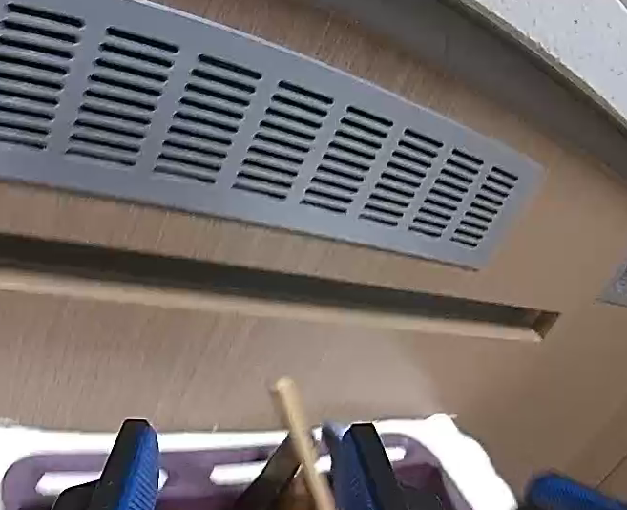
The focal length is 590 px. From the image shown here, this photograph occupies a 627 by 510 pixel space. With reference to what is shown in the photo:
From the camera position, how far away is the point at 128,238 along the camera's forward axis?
0.25m

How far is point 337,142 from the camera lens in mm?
269

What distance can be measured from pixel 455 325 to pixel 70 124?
0.31 m

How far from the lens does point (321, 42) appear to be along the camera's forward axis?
0.23 m

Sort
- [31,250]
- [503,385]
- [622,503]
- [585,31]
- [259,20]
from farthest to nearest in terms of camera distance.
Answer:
[503,385] → [585,31] → [31,250] → [259,20] → [622,503]

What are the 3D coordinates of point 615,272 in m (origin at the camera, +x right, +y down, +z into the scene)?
(0.281, 0.013, 0.494)

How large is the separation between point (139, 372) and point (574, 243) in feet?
1.08

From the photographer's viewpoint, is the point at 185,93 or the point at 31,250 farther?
the point at 31,250

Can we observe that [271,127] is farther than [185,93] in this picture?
Yes

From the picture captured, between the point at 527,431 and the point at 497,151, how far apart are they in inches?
16.25

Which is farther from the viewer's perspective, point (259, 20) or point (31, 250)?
point (31, 250)

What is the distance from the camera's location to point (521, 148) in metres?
0.33

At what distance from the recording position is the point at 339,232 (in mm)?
302

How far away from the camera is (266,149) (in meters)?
0.25

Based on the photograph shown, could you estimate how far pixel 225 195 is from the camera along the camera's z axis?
0.26 meters

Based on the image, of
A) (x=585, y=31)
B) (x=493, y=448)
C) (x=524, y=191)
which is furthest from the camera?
(x=493, y=448)

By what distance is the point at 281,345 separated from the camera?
33.7 centimetres

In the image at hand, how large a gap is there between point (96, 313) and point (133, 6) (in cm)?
14.5

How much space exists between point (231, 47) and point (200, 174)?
0.06 m

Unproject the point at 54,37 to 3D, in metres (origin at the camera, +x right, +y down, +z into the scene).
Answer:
(-0.089, -0.078, 0.183)

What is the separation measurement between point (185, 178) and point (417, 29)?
12.5 cm

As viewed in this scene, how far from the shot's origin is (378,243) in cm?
32.1

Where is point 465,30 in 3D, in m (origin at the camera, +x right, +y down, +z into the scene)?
(0.075, -0.108, 0.264)
